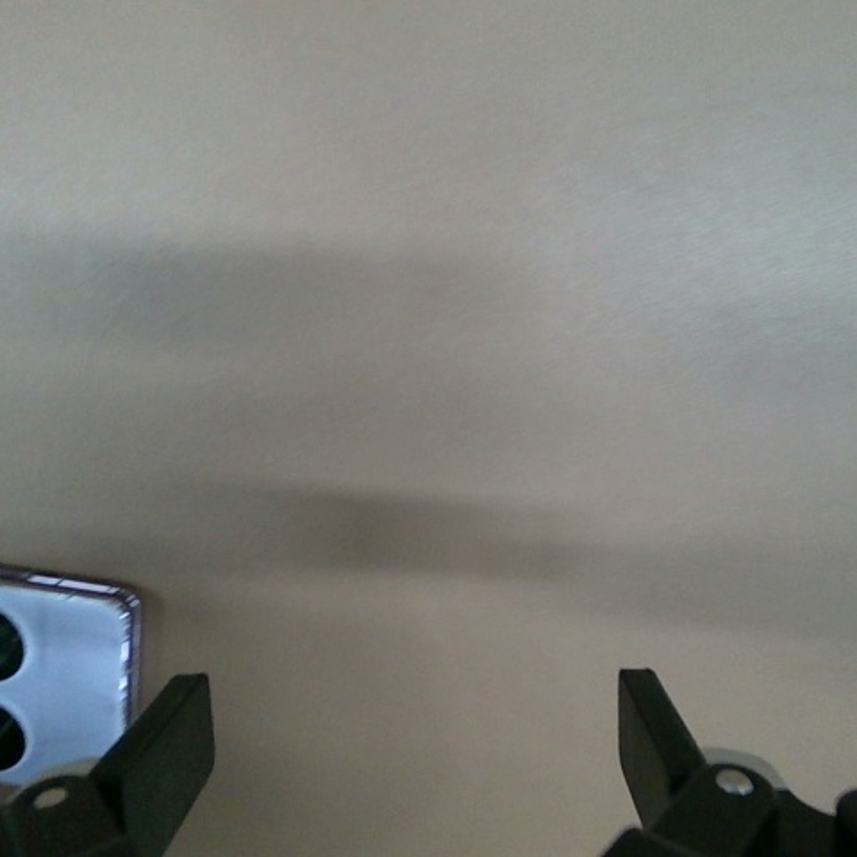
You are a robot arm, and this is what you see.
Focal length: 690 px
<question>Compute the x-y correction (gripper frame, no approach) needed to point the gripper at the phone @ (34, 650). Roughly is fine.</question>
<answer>15 cm left, then 3 cm down</answer>
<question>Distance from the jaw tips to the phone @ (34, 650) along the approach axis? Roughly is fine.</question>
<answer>9 cm</answer>
